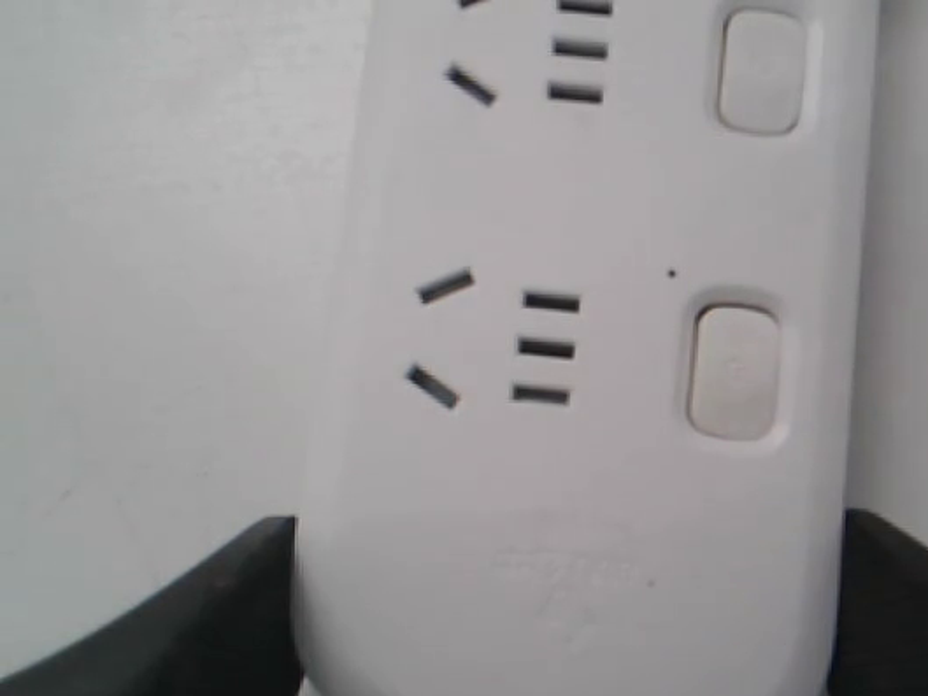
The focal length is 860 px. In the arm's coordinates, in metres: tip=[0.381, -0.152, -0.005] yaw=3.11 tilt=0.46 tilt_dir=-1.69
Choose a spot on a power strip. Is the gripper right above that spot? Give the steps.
Power strip: at (571, 518)
Spot straight below the gripper: (570, 611)
Offset right in the image ≈ 0.000 m
Offset up in the image ≈ 0.014 m
Image right, in the arm's axes = (cos(yaw), sin(yaw)) = (cos(3.11), sin(3.11)) = (-1.000, 0.032)
Image up, in the arm's axes = (-sin(yaw), cos(yaw)) = (-0.032, -1.000)
Move = offset right × image right + offset up × image up = 0.000 × (-1.000, 0.032) + 0.014 × (-0.032, -1.000) = (0.000, -0.014) m
New position = tip + move = (0.381, -0.152) + (0.000, -0.014) = (0.381, -0.166) m
Length of the move = √(0.000² + (-0.014)²) = 0.014 m
Lined up (within 0.02 m)? 0.014 < 0.02, so yes
